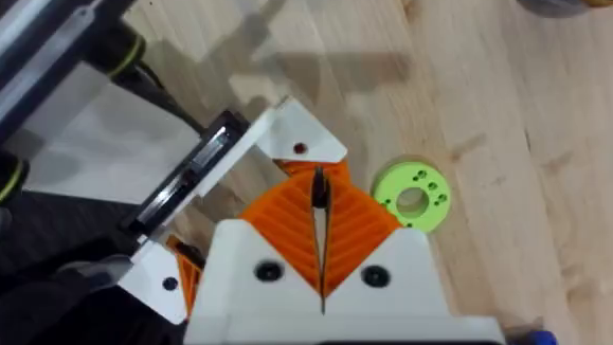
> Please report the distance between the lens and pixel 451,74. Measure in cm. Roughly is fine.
42 cm
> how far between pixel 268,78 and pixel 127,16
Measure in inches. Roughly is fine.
6 in
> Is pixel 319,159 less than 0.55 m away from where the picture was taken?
Yes
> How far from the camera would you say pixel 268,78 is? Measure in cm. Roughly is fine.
42 cm
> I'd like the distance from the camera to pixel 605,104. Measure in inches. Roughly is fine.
17 in
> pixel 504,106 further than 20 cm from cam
Yes
